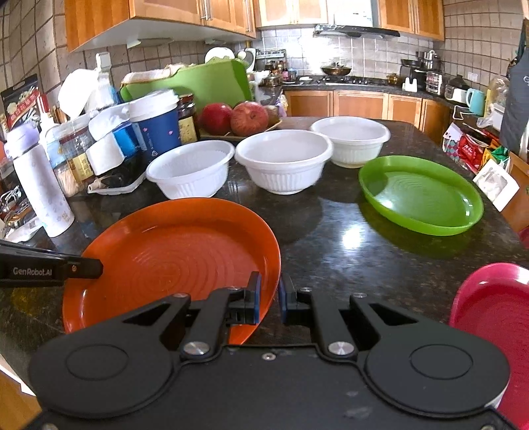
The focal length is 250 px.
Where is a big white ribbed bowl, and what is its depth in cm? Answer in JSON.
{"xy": [281, 155], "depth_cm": 36.8}
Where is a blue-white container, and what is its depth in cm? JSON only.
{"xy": [153, 114], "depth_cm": 31.7}
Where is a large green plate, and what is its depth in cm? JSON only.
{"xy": [419, 194], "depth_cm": 30.4}
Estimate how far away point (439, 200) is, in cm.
29.1
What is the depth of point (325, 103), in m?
2.304
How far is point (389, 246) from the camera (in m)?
0.238
